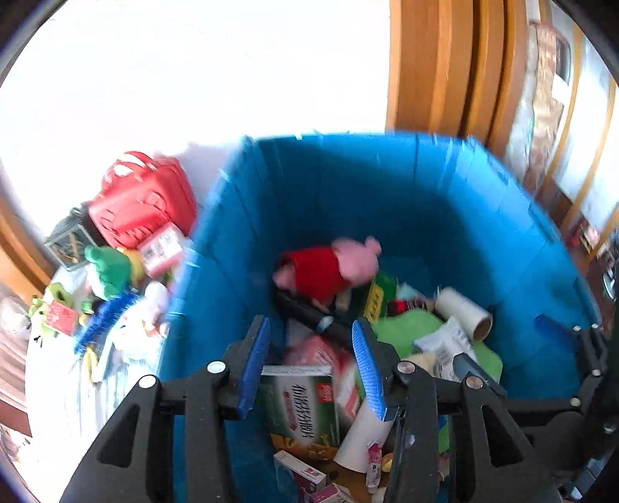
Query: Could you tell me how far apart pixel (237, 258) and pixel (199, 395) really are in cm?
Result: About 20.8 centimeters apart.
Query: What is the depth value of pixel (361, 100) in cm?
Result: Looks like 45.0 centimeters.
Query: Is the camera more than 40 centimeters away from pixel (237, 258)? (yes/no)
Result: no
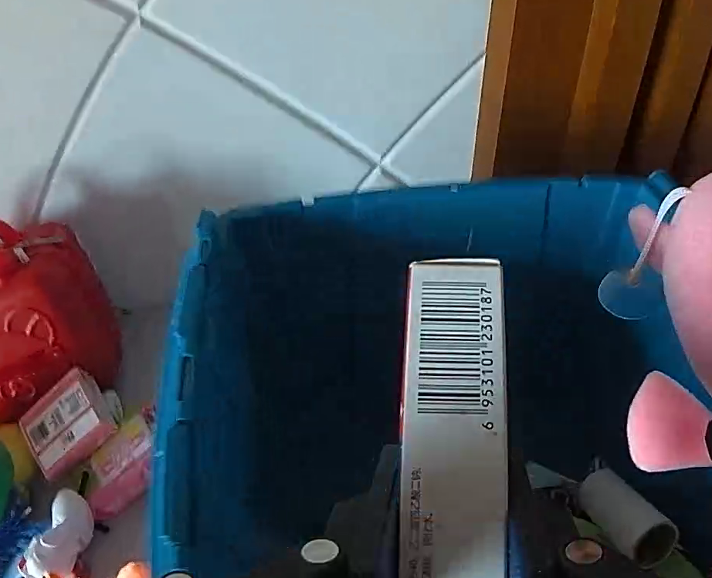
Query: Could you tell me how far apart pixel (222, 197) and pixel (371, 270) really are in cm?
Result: About 34.2 centimeters apart.
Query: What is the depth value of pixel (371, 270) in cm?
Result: Looks like 41.7 centimeters.
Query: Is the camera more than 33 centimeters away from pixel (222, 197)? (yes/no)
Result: yes
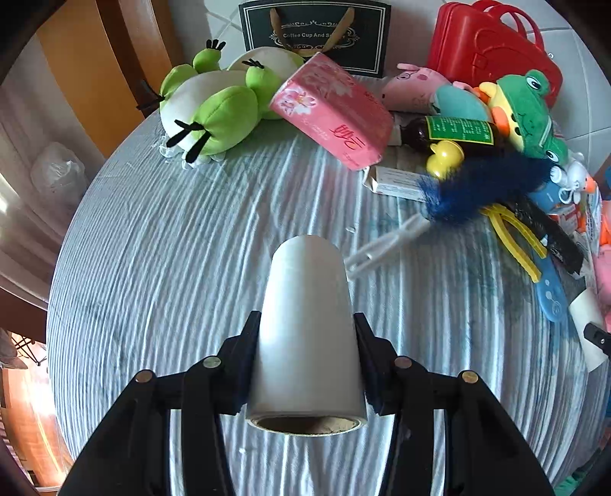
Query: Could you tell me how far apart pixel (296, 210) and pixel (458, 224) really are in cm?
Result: About 17.1 centimeters apart.
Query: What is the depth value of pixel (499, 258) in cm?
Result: Looks like 18.9 centimeters.
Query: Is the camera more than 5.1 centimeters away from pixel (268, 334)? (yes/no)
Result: yes
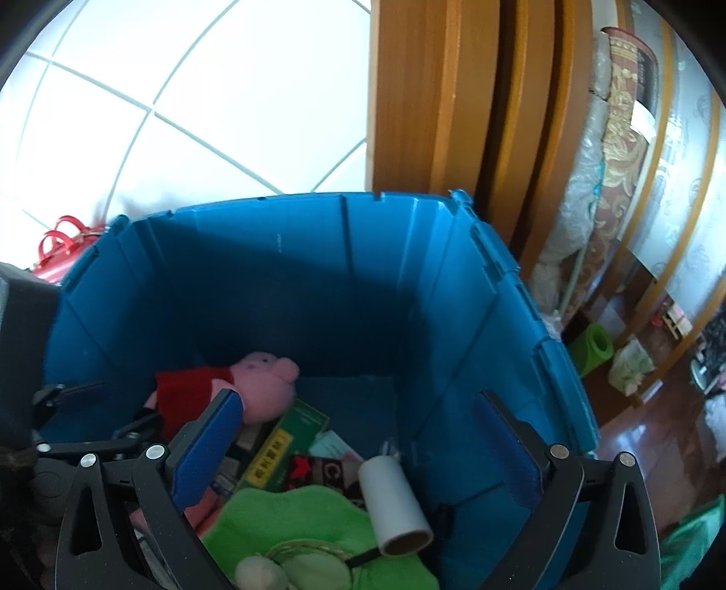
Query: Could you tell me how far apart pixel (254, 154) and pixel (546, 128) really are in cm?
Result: About 60.0 centimeters apart.
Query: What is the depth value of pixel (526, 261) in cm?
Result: Looks like 64.1 centimeters.
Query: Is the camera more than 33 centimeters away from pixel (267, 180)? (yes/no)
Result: yes
